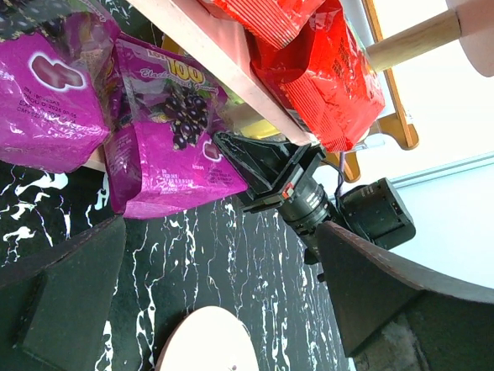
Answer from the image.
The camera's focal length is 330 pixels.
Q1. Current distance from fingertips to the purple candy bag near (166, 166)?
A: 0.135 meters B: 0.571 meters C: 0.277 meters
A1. A

